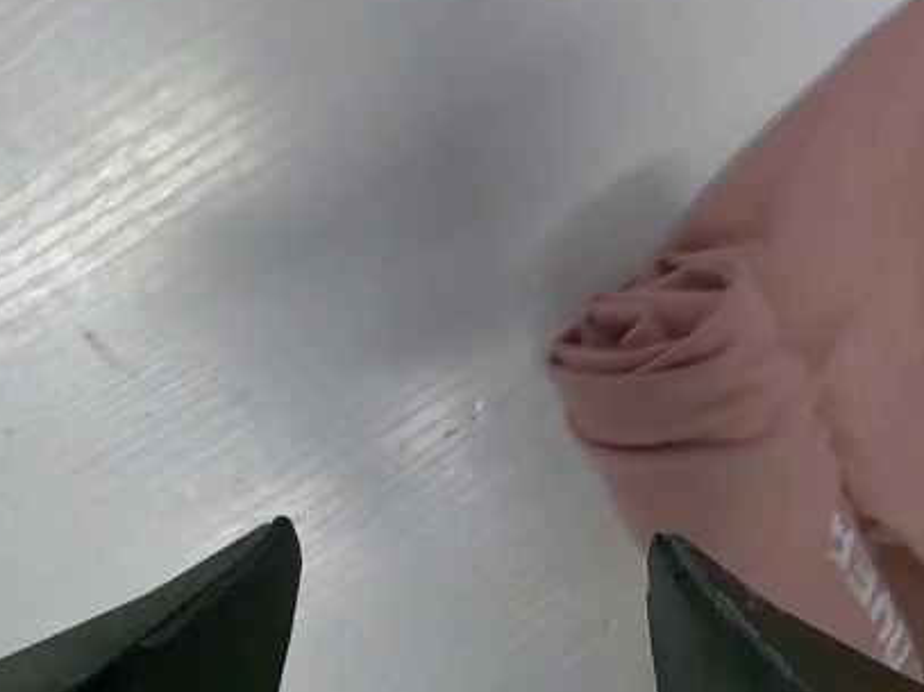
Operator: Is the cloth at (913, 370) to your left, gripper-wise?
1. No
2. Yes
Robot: 1. No
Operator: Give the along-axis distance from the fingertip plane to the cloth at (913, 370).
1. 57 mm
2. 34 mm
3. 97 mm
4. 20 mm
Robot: 3. 97 mm
